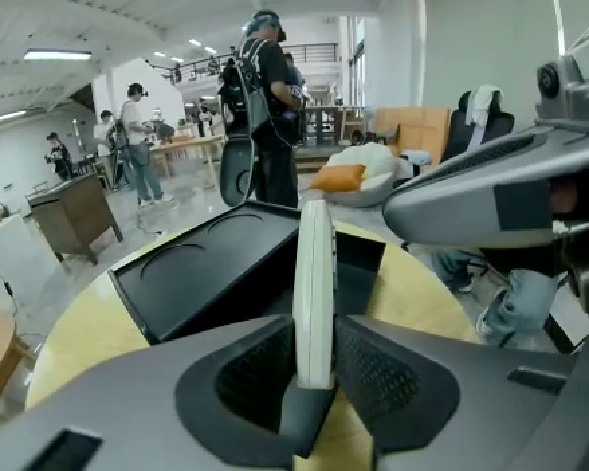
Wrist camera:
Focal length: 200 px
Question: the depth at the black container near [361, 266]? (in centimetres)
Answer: 29.7 cm

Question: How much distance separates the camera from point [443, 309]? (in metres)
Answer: 0.225 m

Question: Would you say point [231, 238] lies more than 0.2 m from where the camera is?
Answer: yep

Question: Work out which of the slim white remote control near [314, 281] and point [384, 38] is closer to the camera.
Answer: the slim white remote control near [314, 281]

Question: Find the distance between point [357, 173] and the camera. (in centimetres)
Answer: 207.1 cm

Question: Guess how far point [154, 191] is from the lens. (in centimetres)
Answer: 280.1 cm

